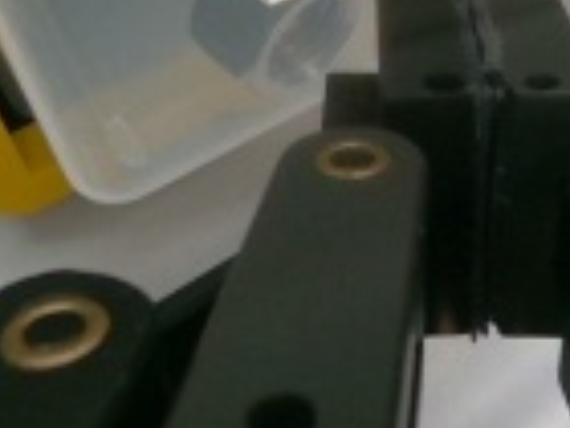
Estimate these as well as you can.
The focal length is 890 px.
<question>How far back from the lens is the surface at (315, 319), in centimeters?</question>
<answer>Approximately 6.6 cm.</answer>
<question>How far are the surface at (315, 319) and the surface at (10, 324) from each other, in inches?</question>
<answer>Close to 0.9 in.</answer>
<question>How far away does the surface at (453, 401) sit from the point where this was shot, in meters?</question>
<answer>It's roughly 0.218 m from the lens.</answer>
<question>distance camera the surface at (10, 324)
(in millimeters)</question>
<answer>70 mm, roughly.</answer>
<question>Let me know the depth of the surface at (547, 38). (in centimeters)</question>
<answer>The depth is 9.9 cm.</answer>
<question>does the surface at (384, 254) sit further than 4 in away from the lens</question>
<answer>no</answer>
